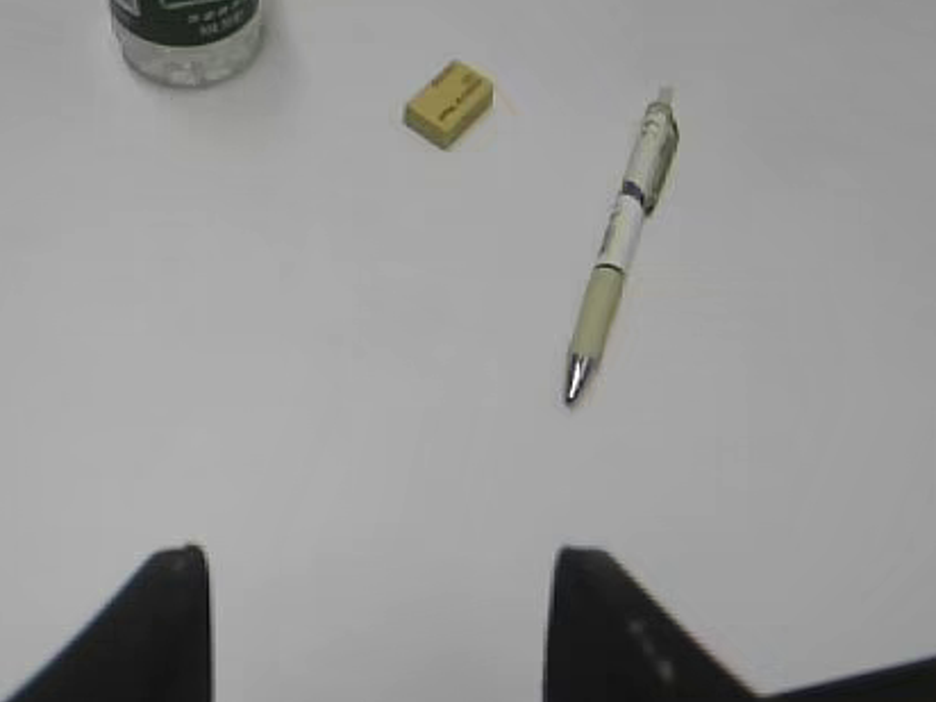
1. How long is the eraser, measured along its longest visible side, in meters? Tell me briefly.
Somewhere around 0.035 meters.
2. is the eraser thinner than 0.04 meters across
Yes.
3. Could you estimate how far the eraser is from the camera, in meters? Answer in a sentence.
The eraser sits about 0.431 meters away.
